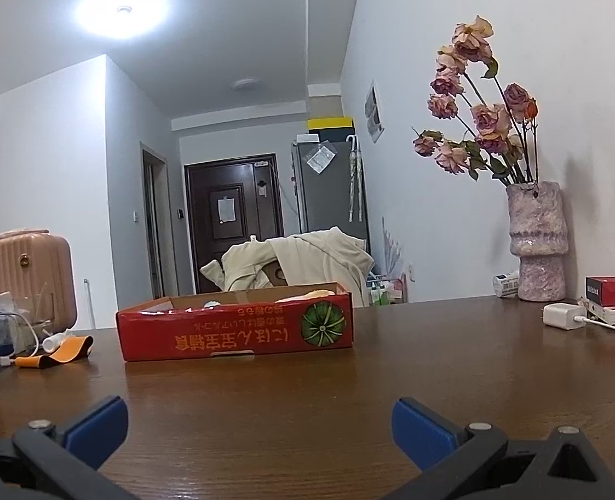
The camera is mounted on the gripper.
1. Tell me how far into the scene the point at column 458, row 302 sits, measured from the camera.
Approximately 0.81 metres.
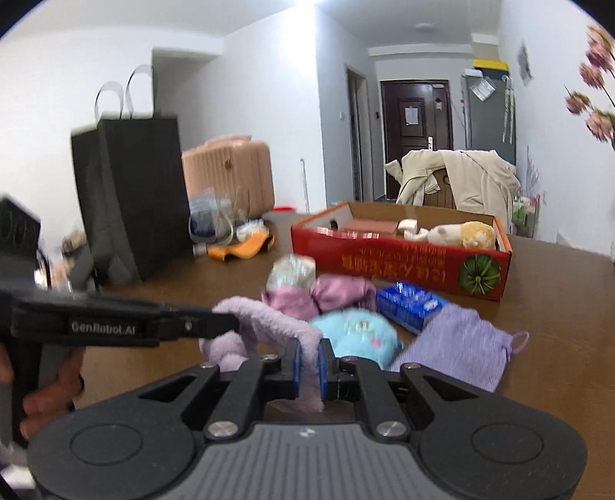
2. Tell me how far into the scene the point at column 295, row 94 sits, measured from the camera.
Approximately 2.59 metres.
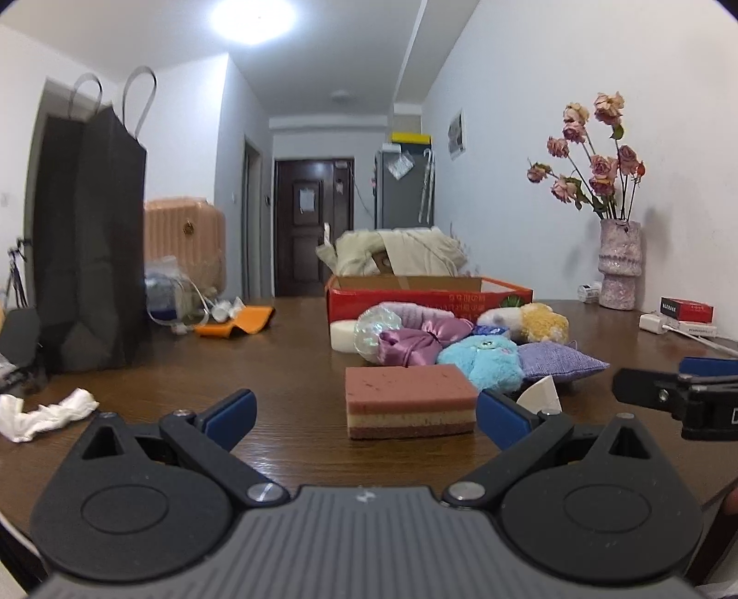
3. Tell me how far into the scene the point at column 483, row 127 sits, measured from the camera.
Approximately 1.83 metres.
